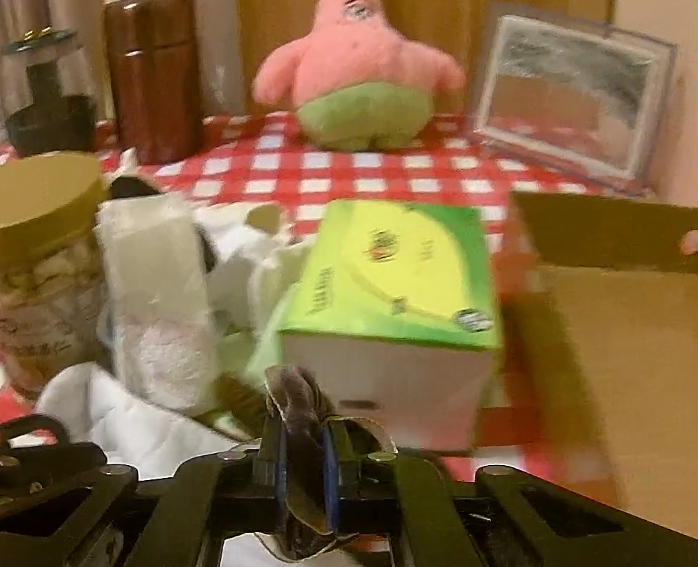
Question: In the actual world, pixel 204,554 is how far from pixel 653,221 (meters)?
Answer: approx 0.427 meters

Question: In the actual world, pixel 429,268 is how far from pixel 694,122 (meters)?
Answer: approx 0.419 meters

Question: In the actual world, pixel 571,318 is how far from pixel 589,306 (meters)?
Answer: approx 0.024 meters

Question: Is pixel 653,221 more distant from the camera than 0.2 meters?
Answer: yes

